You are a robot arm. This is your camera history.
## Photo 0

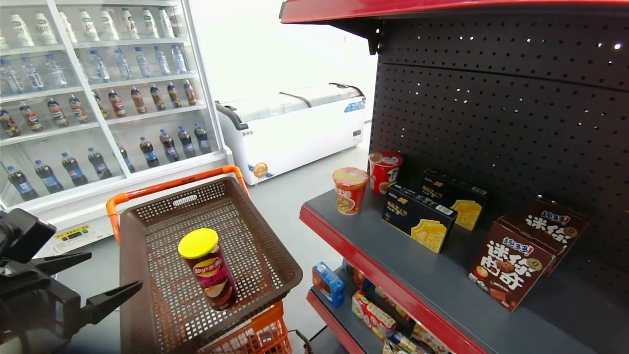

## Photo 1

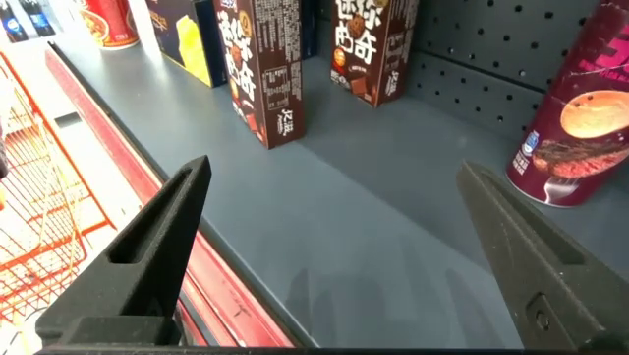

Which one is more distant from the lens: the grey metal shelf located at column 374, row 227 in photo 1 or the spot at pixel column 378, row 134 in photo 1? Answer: the spot at pixel column 378, row 134 in photo 1
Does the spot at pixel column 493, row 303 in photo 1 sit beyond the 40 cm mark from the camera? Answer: no
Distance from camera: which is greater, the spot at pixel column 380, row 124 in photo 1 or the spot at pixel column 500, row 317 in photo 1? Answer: the spot at pixel column 380, row 124 in photo 1
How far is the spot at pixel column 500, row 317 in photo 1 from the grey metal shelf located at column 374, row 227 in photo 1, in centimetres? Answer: 10 cm
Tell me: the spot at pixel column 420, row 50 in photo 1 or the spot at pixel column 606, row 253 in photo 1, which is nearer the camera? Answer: the spot at pixel column 606, row 253 in photo 1
